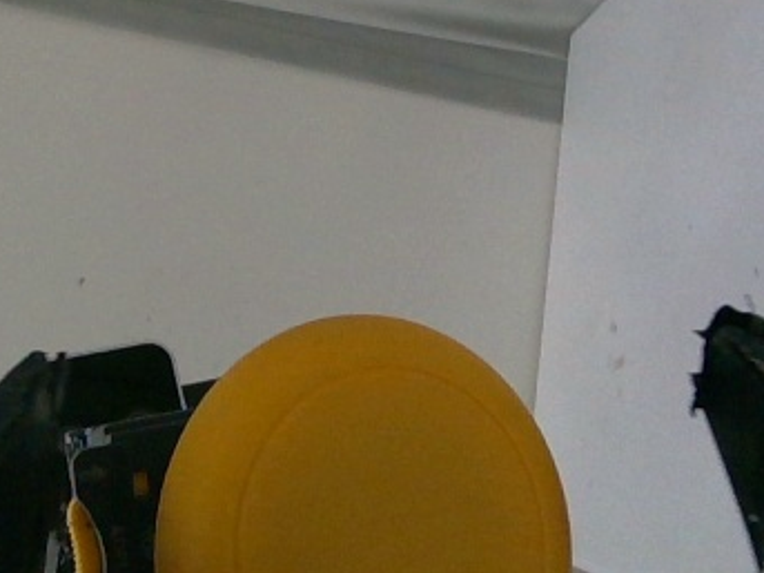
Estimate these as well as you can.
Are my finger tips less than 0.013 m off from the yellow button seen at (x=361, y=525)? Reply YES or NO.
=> NO
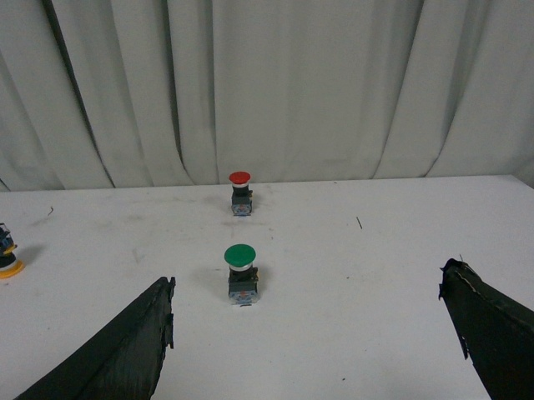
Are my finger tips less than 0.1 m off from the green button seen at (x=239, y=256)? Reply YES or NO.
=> NO
